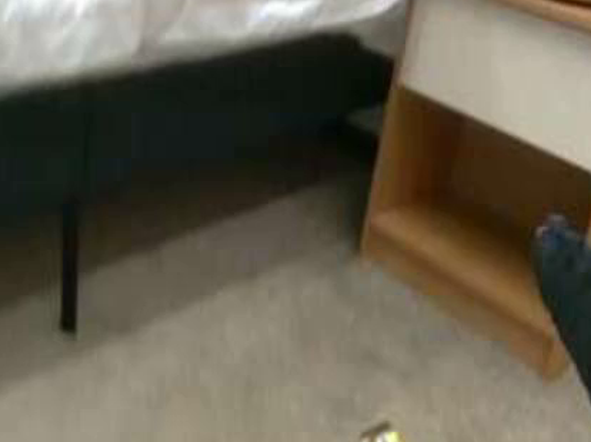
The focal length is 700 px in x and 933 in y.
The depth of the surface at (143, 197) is 142 cm.
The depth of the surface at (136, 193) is 144 cm.
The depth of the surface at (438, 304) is 132 cm.
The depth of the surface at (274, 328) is 116 cm.
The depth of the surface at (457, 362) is 119 cm.
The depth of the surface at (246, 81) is 114 cm.
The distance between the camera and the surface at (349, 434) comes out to 101 cm.
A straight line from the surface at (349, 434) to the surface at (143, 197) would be 63 cm long.
